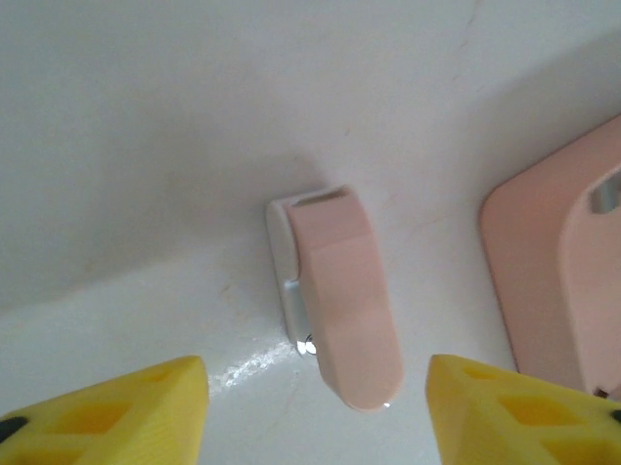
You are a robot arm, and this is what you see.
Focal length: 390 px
Input: i need the depth for the surface at <435, 20>
A rough figure will do.
Output: Around 14 cm.
Input: I'd like the distance from the camera to the surface at <84, 147>. A rough figure will do.
Output: Around 11 cm.
Input: distance the surface at <234, 443> and the surface at <449, 220>
A rough figure will do.
Output: Around 12 cm.
Input: What's the range from the camera to the surface at <383, 444>? A rough figure will do.
Output: Around 17 cm.
Input: Tell me how far it is between the surface at <84, 147> and the surface at <383, 444>. A rough figure will do.
Output: Around 17 cm.
Input: Let me know the depth of the surface at <448, 48>. A rough figure will do.
Output: Around 14 cm.
